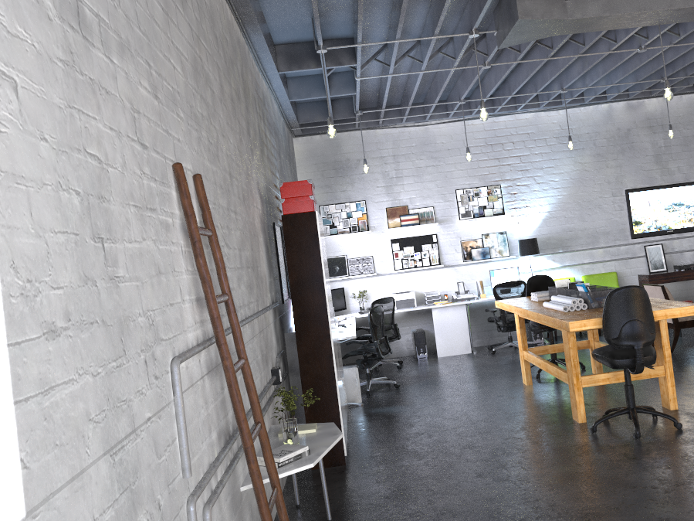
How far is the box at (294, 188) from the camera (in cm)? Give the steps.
Opposite edges: (279, 190), (313, 187)
Real size: about 27.7 cm
Size in pixels = sqrt((313 - 279)^2 + (190 - 187)^2) = 34 px
Focal length: about 680 px
Depth = focal length * real size / size in pixels = 680 * 27.7 / 34 = 554.0 cm
